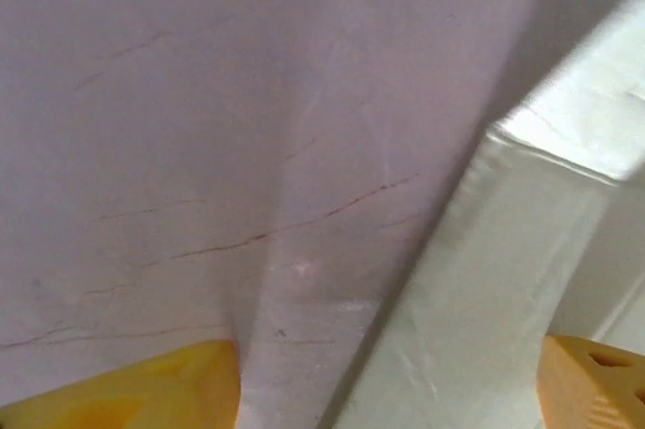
three-part fingertip move to the paper box @ [516, 303] (inches; positive means left and up and forward)	-1, +0, +0
